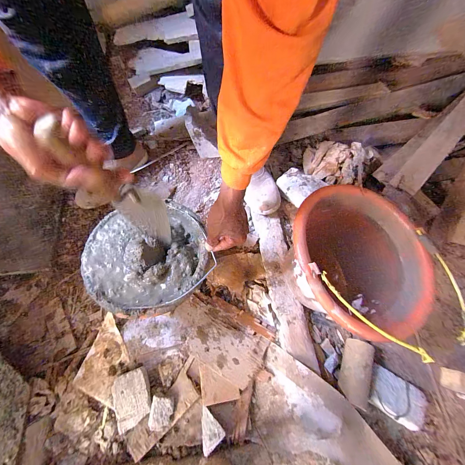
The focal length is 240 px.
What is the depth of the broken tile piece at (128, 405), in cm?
52.0
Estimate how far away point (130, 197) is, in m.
0.347
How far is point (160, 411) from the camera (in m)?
0.496
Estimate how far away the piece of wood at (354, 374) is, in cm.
52.2
